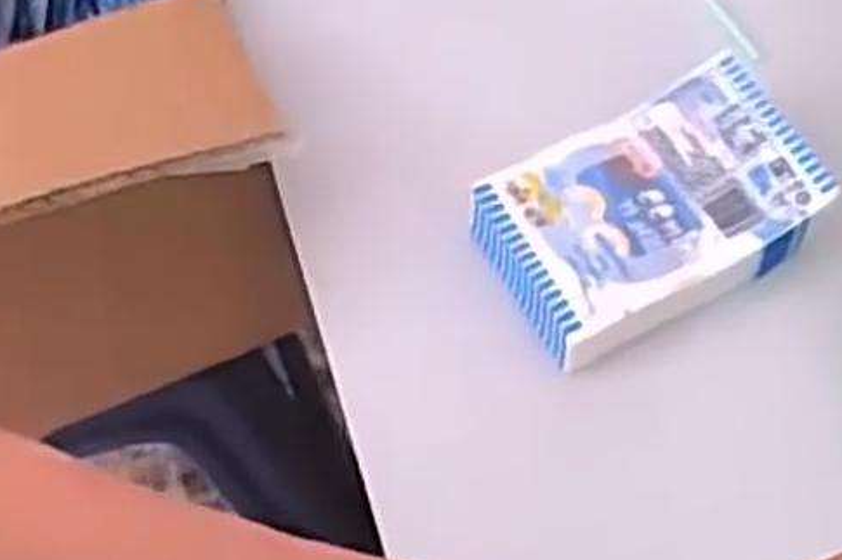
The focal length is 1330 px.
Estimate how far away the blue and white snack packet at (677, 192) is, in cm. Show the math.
Endpoints: (510, 295), (801, 137)
True span: about 11.0 cm
Apparent span = sqrt((801 - 510)^2 + (295 - 137)^2) = 331 px
Distance from the camera = focal length * true span / apparent span = 1330 * 11.0 / 331 = 44.2 cm
